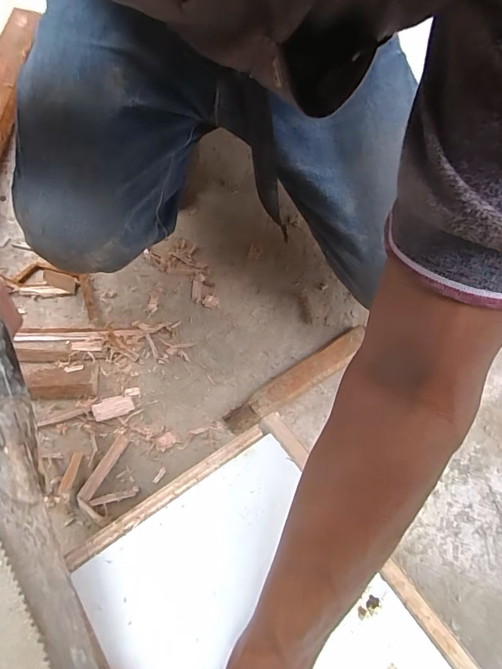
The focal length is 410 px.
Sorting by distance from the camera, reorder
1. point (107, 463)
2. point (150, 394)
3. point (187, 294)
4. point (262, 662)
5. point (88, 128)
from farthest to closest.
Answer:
point (187, 294) → point (150, 394) → point (107, 463) → point (88, 128) → point (262, 662)

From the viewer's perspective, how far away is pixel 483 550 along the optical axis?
0.490 m

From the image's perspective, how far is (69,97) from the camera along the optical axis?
345 mm

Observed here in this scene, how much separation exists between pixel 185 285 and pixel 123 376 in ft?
0.518

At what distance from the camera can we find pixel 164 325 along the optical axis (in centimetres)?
57.3

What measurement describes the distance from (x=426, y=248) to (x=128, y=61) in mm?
324

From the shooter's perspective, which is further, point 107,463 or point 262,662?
point 107,463

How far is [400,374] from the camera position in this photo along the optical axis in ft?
0.716

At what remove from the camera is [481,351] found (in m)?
0.201

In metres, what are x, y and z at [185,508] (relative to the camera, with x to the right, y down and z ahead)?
(-0.059, 0.158, 0.373)

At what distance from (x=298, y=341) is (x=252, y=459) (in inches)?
8.56

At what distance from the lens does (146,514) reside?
14.38 inches

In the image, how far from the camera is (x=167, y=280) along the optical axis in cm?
60.1

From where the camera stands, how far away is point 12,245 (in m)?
0.613

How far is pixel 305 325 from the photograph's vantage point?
582mm

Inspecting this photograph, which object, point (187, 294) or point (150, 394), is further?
point (187, 294)

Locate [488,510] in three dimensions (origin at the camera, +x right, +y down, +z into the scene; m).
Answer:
(0.293, 0.217, 0.505)

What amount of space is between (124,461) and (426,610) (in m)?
0.354

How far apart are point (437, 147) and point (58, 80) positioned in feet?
1.079

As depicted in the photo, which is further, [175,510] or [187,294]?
[187,294]

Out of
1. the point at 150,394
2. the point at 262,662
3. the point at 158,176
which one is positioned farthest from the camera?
the point at 150,394

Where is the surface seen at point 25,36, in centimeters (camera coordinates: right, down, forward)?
(-38.6, -51.0, 69.9)

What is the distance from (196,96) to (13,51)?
0.510 metres
